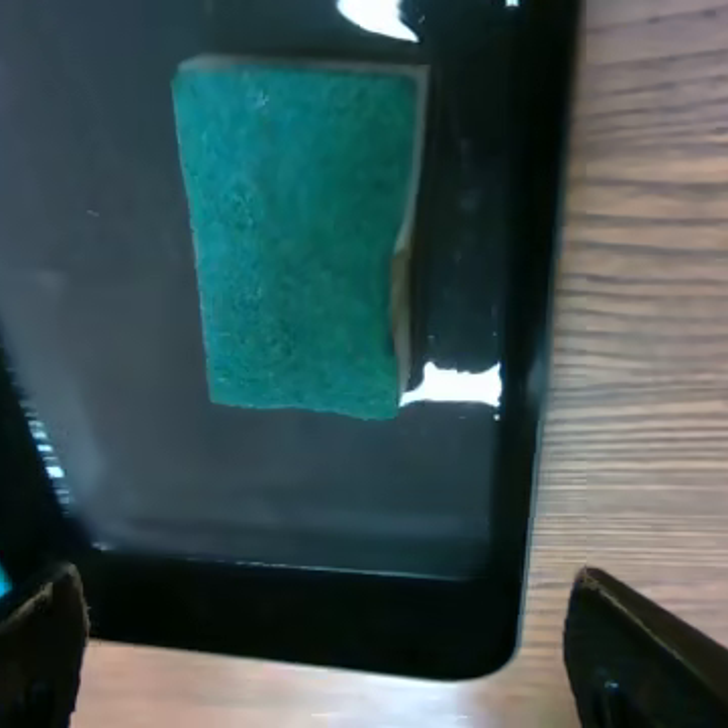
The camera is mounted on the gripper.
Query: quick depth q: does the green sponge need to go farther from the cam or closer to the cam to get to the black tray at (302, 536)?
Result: Farther
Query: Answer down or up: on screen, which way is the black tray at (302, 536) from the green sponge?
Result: Down
